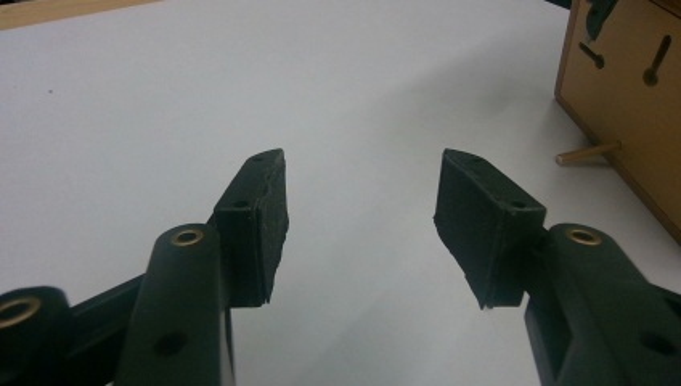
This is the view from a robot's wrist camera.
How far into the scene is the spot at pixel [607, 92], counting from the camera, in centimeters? 26 centimeters
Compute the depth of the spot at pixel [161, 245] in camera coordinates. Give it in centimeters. 7 centimeters
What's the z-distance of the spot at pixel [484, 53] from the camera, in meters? 0.37 meters
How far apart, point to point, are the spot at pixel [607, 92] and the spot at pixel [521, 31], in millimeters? 207 millimeters
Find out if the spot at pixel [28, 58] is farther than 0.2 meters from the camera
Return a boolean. true
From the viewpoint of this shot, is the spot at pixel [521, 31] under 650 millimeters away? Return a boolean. true
